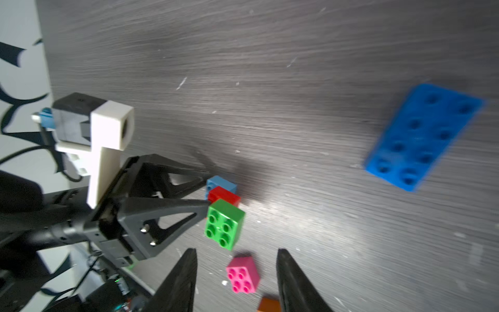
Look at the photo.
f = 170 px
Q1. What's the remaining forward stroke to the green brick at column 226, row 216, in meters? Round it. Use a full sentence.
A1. Moving straight along its axis, the tool tip reaches the level of the green brick at column 226, row 216 after 0.06 meters.

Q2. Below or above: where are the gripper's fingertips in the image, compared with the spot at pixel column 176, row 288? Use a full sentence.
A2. In the image, the gripper's fingertips are above the spot at pixel column 176, row 288.

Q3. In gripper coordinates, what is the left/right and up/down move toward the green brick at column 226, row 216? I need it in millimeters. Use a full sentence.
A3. It's 16 millimeters left and 29 millimeters down in the gripper's frame.

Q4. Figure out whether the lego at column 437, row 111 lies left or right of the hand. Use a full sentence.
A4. In this image, the lego at column 437, row 111 sits on the gripper's right.

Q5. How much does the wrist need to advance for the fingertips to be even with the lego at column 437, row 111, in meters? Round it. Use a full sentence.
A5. The forward distance from the fingertips along the gripper's axis to the lego at column 437, row 111 is 0.05 meters.

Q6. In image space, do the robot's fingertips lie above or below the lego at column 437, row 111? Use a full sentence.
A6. The robot's fingertips appear below the lego at column 437, row 111 in the picture.

